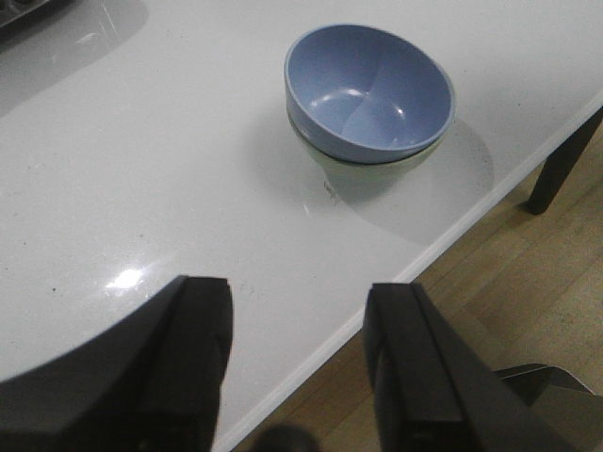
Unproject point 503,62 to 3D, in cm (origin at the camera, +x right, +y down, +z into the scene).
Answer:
(19.5, -13.8, 45.1)

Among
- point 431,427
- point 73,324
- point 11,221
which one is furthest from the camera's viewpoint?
point 11,221

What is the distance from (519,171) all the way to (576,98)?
103 millimetres

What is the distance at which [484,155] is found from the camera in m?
0.399

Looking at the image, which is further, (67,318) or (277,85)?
(277,85)

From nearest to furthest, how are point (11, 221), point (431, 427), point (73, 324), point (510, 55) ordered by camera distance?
point (431, 427), point (73, 324), point (11, 221), point (510, 55)

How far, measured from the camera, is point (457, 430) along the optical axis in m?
0.074

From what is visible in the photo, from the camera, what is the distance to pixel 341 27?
15.33 inches

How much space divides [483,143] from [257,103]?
21.2 cm

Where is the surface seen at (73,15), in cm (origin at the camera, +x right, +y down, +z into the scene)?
(-26.4, -22.0, 53.9)

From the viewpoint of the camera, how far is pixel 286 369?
32.3cm

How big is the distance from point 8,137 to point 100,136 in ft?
0.305

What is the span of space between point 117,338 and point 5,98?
497 millimetres

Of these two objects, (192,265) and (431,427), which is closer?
(431,427)

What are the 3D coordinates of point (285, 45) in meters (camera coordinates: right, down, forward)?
(-0.017, -0.168, 0.488)

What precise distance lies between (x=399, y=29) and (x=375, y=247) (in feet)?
0.829

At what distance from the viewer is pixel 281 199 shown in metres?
0.393

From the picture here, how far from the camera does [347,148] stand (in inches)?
12.76

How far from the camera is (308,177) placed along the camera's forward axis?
0.402 m

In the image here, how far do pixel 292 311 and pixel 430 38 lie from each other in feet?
1.033

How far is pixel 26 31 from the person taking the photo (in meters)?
0.530

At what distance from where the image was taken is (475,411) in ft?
0.241
